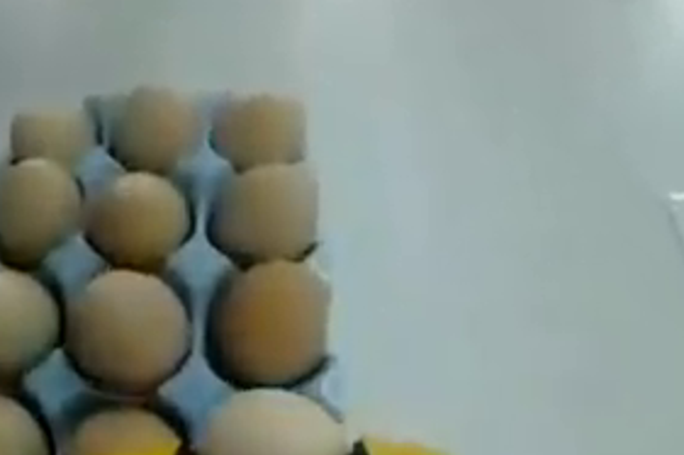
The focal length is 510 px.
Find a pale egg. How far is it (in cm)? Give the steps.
Position in the image: (127, 329)
Endpoints: (85, 288), (170, 373)
Size in pixels = sqrt((170 - 85)^2 + (373 - 288)^2) = 120 px
Real size ≈ 3.8 cm
Distance from the camera = focal length * real size / size in pixels = 510 * 3.8 / 120 = 16.1 cm
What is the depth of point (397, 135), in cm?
27.7
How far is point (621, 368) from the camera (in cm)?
20.1
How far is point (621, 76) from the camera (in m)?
0.346
